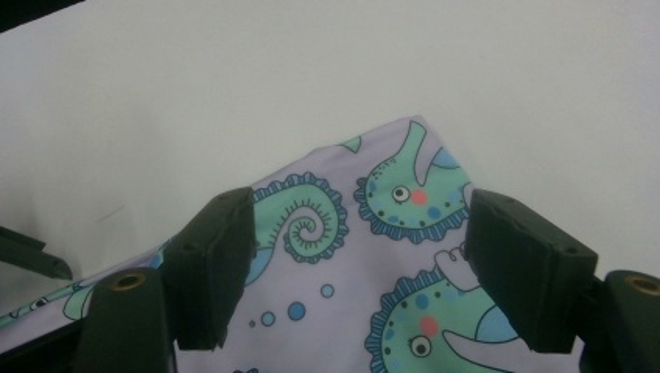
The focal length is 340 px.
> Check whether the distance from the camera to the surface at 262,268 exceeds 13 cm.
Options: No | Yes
Yes
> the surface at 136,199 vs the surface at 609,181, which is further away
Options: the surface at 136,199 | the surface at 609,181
the surface at 136,199
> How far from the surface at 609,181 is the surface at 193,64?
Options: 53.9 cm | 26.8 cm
26.8 cm
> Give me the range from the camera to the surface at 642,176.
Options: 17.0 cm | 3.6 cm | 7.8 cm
17.0 cm
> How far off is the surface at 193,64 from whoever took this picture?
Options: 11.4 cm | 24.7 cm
24.7 cm
